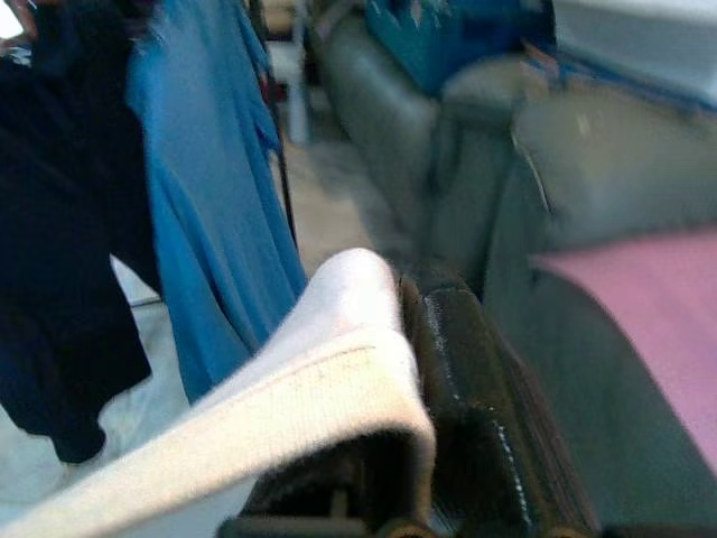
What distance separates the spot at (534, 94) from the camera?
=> ~731 millimeters
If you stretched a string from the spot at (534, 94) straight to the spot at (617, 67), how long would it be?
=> ~185 millimeters
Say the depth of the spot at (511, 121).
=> ~736 millimeters
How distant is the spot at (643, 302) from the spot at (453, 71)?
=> ~603 millimeters
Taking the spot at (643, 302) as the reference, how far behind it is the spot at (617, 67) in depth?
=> ~236 millimeters
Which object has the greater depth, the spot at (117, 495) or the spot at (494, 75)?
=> the spot at (494, 75)
